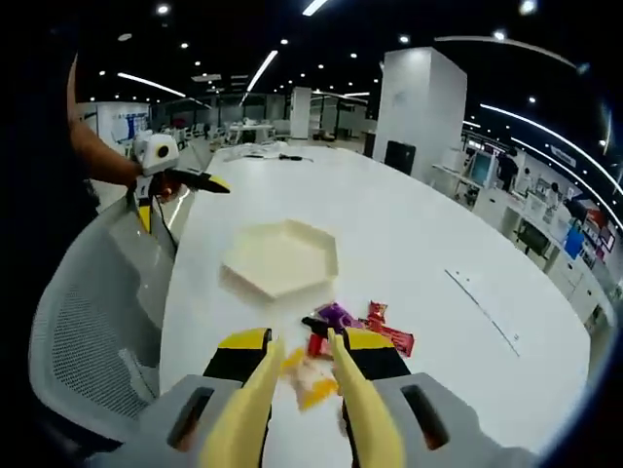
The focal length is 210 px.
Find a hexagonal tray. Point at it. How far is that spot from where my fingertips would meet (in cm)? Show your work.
Where the fingertips would meet: pixel (324, 323), depth ≈ 12.8 cm
Hexagonal tray: pixel (284, 257), depth ≈ 39.9 cm
Ahead = object depth - fingertip depth = 39.9 - 12.8 = 27.1 cm
Right of the fingertips ≈ -5.5 cm
Down from the fingertips ≈ -1.9 cm
Total distance = sqrt(ahead^2 + right^2 + down^2) = sqrt(27.1^2 + (-5.5)^2 + (-1.9)^2) = 27.7 cm
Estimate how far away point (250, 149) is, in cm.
132.4
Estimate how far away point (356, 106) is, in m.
5.326
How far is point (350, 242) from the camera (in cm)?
47.5
